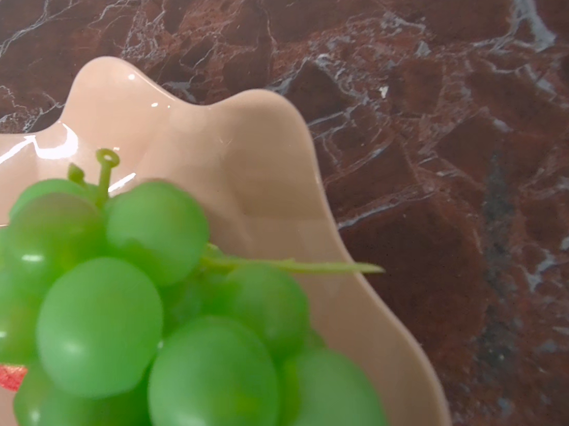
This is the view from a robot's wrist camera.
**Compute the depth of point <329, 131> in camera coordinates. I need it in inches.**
7.9 in

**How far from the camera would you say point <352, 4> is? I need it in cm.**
21.9 cm

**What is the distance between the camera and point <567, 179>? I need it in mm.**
179 mm

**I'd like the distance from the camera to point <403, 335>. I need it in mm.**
109 mm

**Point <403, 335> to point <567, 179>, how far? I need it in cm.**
11.9 cm

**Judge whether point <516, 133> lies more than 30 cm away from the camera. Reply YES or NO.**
NO

